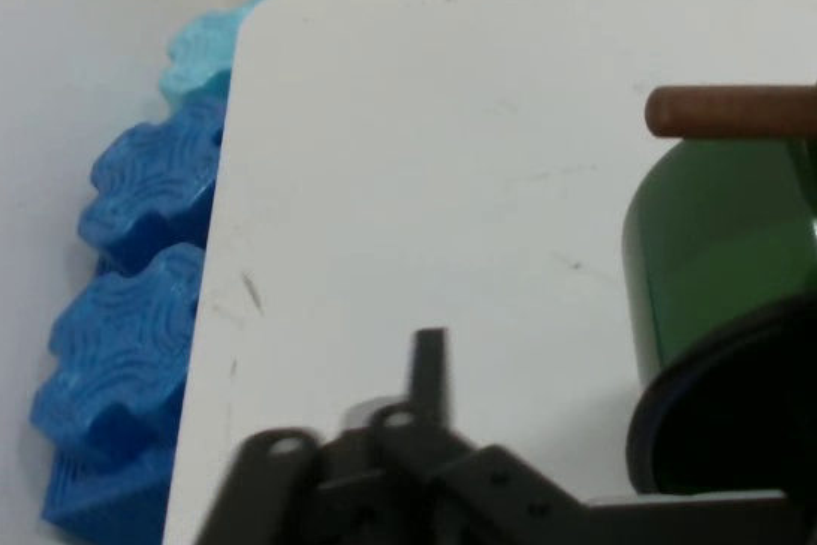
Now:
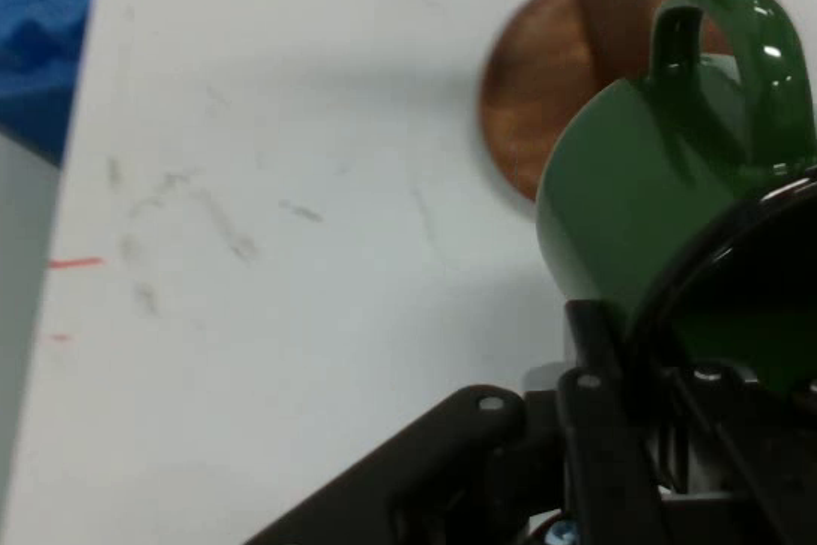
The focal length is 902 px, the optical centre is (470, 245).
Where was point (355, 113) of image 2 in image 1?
[551, 437]
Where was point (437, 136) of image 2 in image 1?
hidden
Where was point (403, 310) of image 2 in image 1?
out of view
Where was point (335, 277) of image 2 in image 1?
out of view
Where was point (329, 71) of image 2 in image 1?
[502, 387]
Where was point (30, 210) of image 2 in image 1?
out of view
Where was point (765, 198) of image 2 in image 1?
moved
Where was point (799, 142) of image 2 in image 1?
moved
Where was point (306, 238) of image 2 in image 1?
out of view
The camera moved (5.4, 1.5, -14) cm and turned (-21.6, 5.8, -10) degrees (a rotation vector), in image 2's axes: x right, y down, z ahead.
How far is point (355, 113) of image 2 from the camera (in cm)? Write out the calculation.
In image 1: (551, 437)
Lens distortion: small
Without the rotation = (551, 437) rotated by (21.6, -5.8, 10) degrees = (454, 97)
Disparity in x = 454 - 355 = 99 px
Pixels from centre = 454 - 470 = -16 px
Depth = (focal length × move right - pixels from centre × move ahead) / disparity = (902 × 5.4 - (-16) × (-14)) / 99 = (4870.8 - 224) / 99 = 4646.8 / 99 = 46.9 cm
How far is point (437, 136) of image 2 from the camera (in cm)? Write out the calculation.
In image 1: hidden, so can't triangulate
Estimated depth ≈ 45.6 cm
